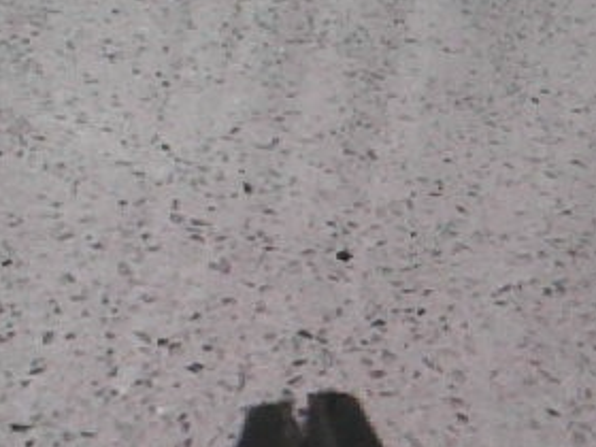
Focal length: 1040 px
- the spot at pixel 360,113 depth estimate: 25.4 cm
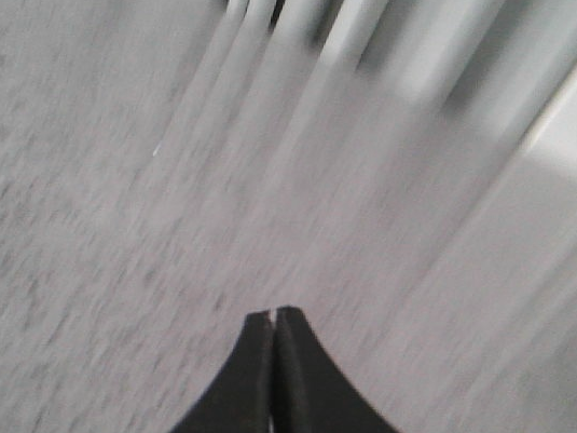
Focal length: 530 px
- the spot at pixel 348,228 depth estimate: 31.7 cm
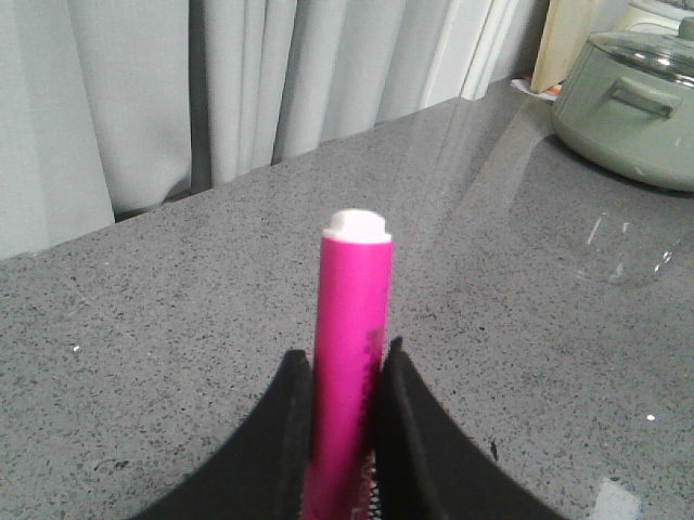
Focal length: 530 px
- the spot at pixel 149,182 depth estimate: 46.5 cm
